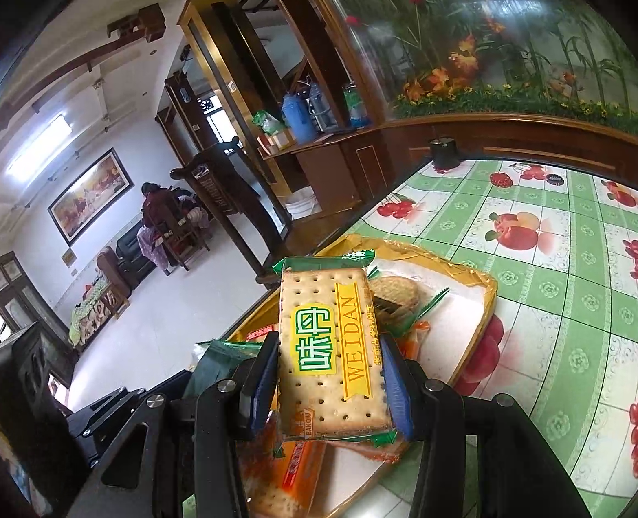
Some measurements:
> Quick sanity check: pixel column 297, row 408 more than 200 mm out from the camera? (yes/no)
no
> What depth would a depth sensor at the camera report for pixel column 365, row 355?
101 mm
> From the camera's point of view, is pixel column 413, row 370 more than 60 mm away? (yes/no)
yes
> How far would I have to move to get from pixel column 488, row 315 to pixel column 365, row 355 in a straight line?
121 mm
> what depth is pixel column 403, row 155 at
1236 mm
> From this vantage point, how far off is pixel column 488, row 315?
155 mm
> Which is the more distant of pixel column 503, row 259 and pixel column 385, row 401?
pixel column 503, row 259
